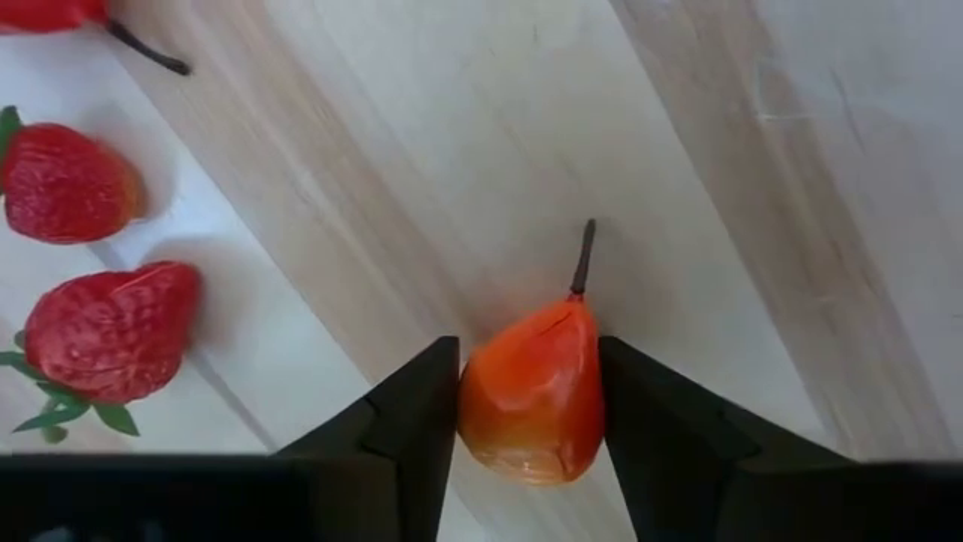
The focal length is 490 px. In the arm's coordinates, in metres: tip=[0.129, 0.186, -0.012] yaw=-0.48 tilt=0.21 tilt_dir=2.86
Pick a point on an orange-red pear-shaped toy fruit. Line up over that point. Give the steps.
Orange-red pear-shaped toy fruit: at (531, 395)
Spot straight below the gripper: (529, 357)
Error right in the image ≈ 0.002 m
Error up in the image ≈ 0.005 m, after correcting for the viewing angle (in raw pixels, the point is below the landing spot)
Image right, in the arm's axes = (cos(yaw), sin(yaw)) = (cos(-0.48), sin(-0.48)) = (0.887, -0.462)
Image up, in the arm's axes = (-sin(yaw), cos(yaw)) = (0.462, 0.887)
Move = error right · image right + error up · image up = 0.002 · (0.887, -0.462) + 0.005 · (0.462, 0.887) = (0.004, 0.004) m
Target = tip + move = (0.129, 0.186) + (0.004, 0.004) = (0.133, 0.190) m
Distance to move = √(0.004² + 0.004²) = 0.006 m
Lined up before moving (within 0.02 m)? 0.006 < 0.02, so yes
